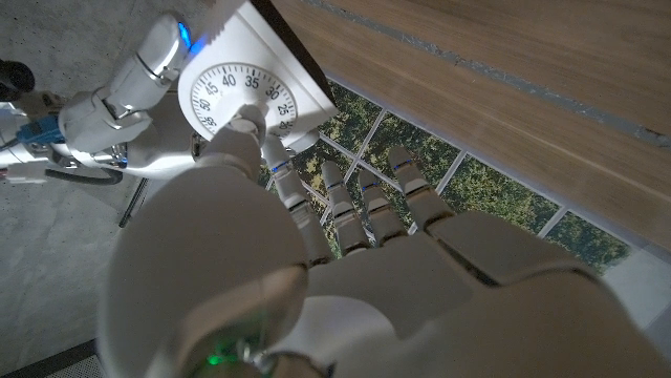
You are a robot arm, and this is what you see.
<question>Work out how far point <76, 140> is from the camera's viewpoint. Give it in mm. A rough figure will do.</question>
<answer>The depth is 158mm.</answer>
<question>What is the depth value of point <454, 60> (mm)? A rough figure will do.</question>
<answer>Roughly 273mm from the viewpoint.</answer>
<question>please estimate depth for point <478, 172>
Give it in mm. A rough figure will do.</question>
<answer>Point <478, 172> sits about 495mm away.</answer>
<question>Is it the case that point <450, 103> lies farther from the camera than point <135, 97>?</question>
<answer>yes</answer>
